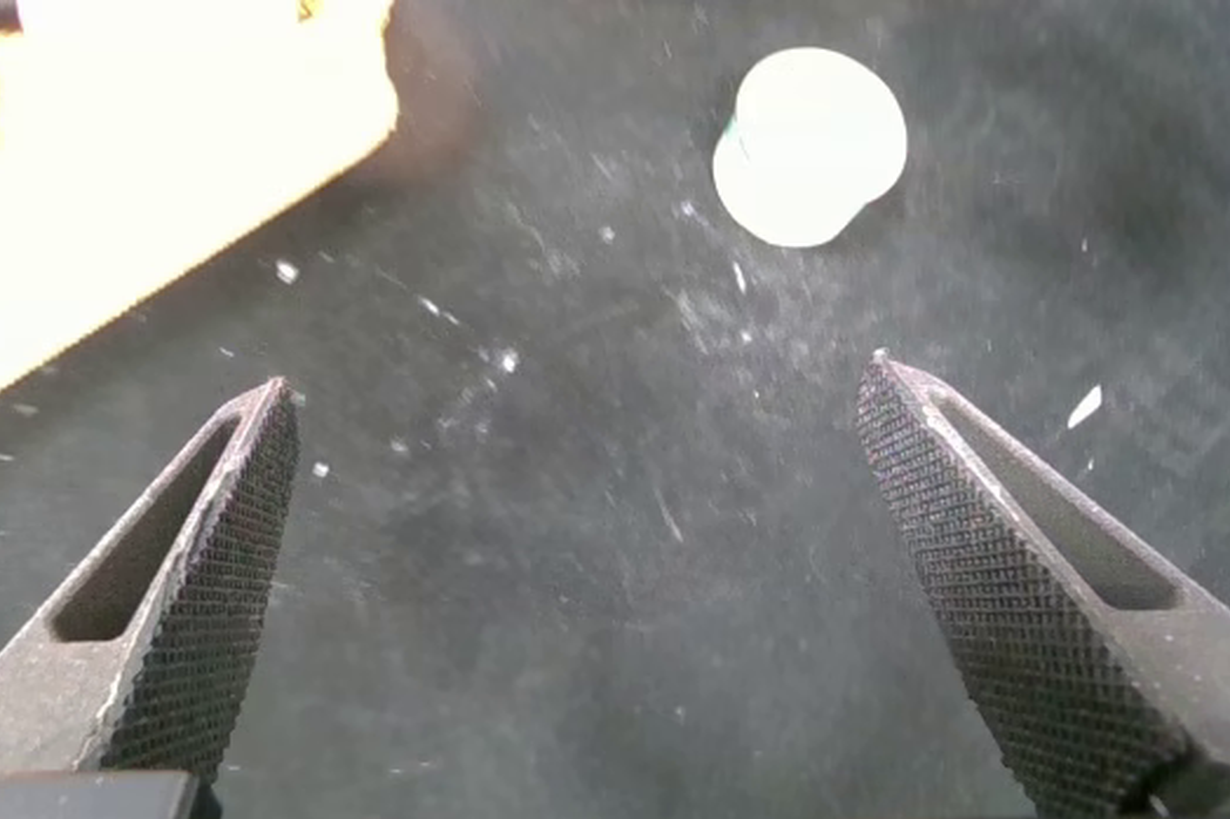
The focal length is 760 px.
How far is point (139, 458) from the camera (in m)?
0.262
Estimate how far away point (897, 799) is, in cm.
25.4
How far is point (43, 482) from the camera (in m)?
0.257
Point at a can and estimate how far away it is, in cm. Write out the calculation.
Pixel: (808, 149)
Edge pixels: (776, 244), (848, 58)
Span in pixels = sqrt((848 - 776)^2 + (244 - 58)^2) = 199 px
Physical span ≈ 7.4 cm
Depth = focal length * physical span / span in pixels = 760 * 7.4 / 199 = 28.3 cm
